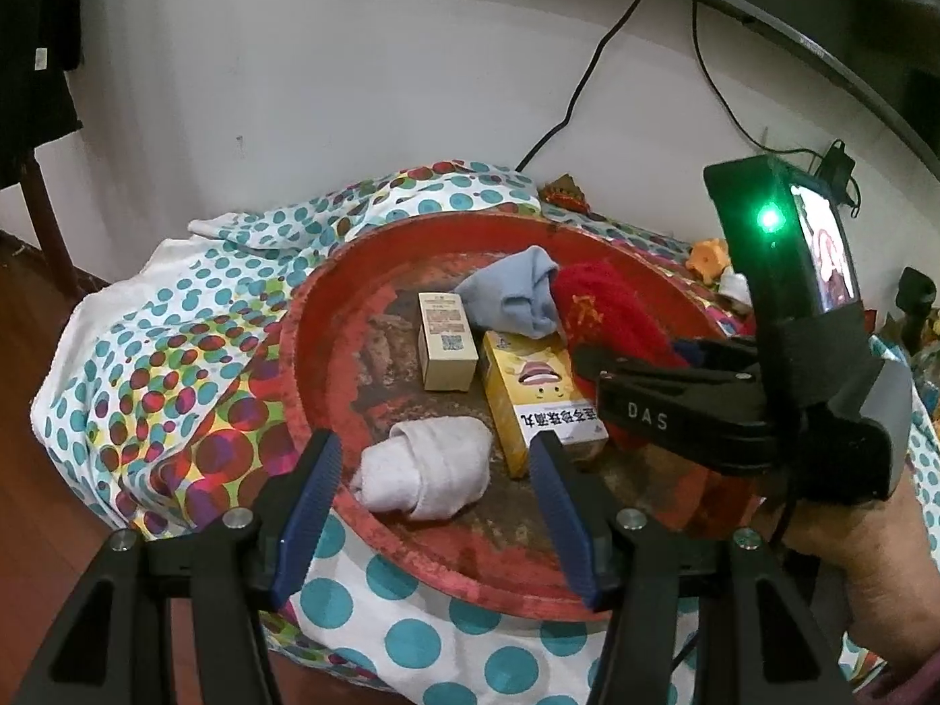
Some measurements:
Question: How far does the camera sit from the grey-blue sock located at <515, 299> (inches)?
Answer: about 8.9in

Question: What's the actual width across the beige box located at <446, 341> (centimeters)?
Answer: about 3.3cm

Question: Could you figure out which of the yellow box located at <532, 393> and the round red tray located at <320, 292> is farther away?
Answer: the round red tray

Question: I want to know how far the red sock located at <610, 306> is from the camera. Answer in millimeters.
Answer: about 208mm

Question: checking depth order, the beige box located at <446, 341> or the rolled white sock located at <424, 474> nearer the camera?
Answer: the rolled white sock

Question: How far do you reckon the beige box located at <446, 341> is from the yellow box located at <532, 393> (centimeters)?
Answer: about 5.9cm

